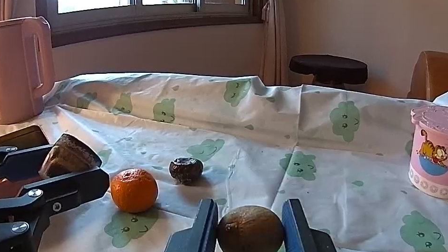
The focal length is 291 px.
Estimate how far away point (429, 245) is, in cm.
21.0
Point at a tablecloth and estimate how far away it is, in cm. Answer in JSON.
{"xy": [362, 231], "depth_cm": 23.6}
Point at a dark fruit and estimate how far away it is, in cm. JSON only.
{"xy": [186, 171], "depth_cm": 30.0}
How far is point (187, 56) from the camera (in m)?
1.803
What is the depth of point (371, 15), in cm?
211.9
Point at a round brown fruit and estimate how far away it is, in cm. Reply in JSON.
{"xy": [250, 234], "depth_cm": 10.7}
